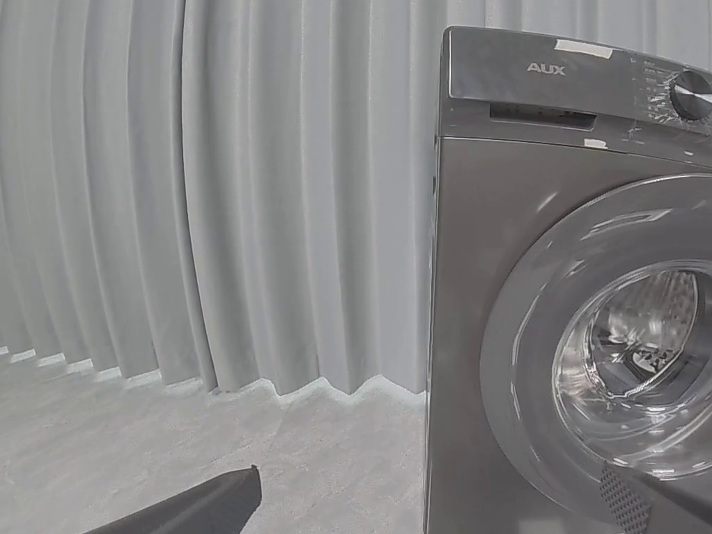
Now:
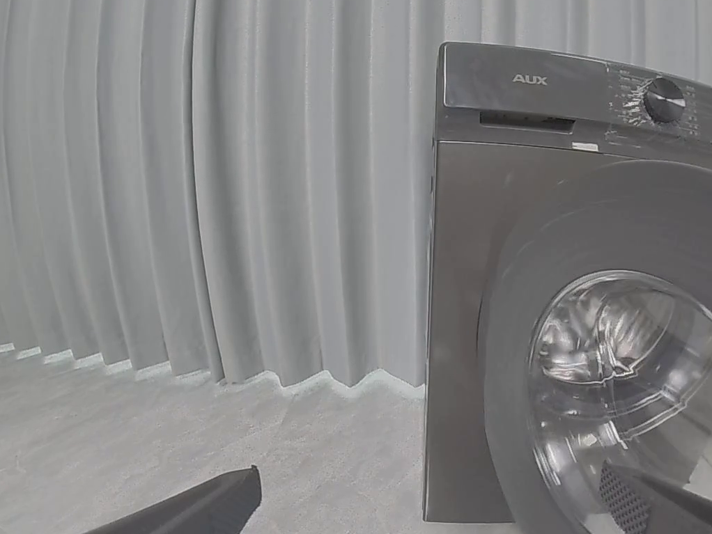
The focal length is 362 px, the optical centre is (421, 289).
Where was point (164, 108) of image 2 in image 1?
[153, 105]
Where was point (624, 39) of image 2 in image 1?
[636, 31]
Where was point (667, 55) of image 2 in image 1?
[679, 49]
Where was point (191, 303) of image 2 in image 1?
[183, 309]
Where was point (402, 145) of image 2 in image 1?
[402, 144]
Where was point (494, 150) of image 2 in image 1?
[505, 148]
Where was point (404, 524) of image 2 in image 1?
out of view
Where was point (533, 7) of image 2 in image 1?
out of view
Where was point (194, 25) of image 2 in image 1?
[184, 18]
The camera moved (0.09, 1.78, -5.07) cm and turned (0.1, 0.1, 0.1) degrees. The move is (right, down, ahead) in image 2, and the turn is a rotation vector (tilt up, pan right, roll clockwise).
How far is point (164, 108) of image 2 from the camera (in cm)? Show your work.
Match in image 1: (153, 105)
Lens distortion: too large to triangulate
Depth ≈ 83.2 cm
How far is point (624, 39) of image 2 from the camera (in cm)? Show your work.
Match in image 1: (636, 31)
Lens distortion: too large to triangulate
Depth ≈ 78.0 cm
